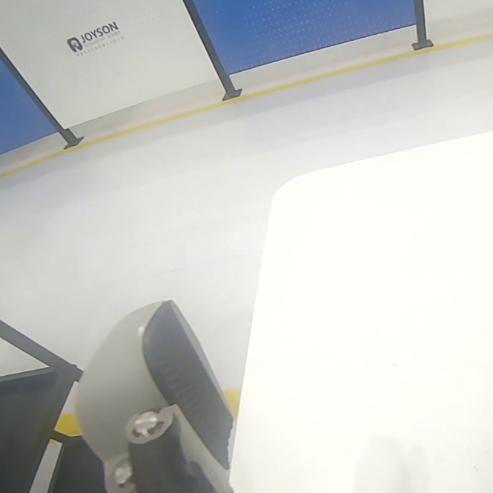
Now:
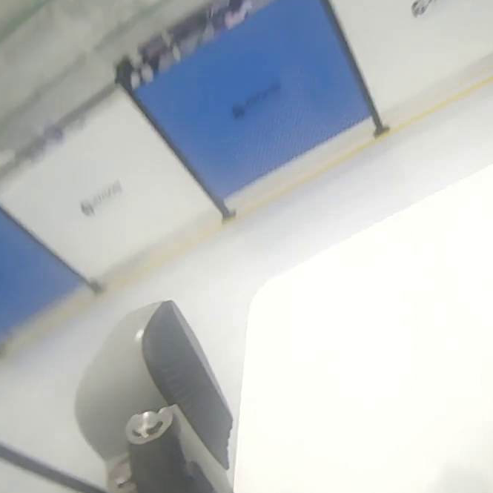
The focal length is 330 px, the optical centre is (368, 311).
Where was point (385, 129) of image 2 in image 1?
[428, 44]
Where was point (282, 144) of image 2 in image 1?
[311, 24]
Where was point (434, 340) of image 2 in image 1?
out of view
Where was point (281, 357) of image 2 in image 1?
[305, 273]
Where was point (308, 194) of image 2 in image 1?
[327, 96]
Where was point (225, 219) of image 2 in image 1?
[228, 97]
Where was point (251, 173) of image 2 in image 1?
[267, 49]
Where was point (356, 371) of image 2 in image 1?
[397, 310]
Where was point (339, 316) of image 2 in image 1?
[380, 243]
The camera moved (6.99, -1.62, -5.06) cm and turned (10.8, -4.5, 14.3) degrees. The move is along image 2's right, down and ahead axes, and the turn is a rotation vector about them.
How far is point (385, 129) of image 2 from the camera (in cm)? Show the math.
Match in image 1: (428, 44)
Lens distortion: small
With the camera's turn undone = (428, 44) rotated by (-10.8, 4.5, -14.3) degrees = (392, 124)
Shift in x = 392 - 385 = 7 px, too small to triangulate
Depth by eye ≈ 242.5 cm
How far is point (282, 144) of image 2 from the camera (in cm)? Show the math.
Match in image 1: (311, 24)
Lens distortion: small
With the camera's turn undone = (311, 24) rotated by (-10.8, 4.5, -14.3) degrees = (290, 138)
Shift in x = 290 - 282 = 8 px, too small to triangulate
Depth by eye ≈ 238.1 cm
